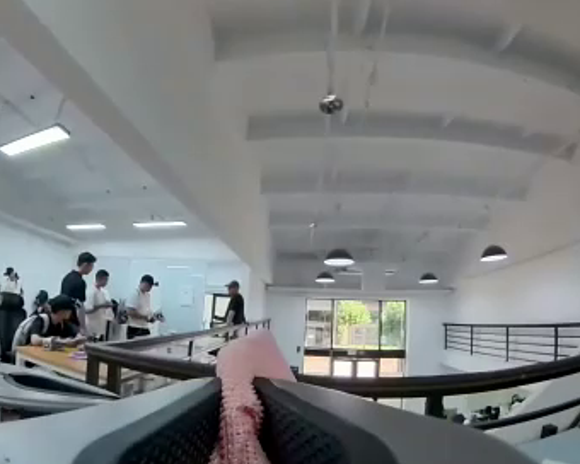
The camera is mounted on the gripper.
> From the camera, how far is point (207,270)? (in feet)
19.1ft
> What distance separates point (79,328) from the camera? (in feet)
6.8ft
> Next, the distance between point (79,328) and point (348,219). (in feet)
19.3ft
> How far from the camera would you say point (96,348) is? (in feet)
3.2ft
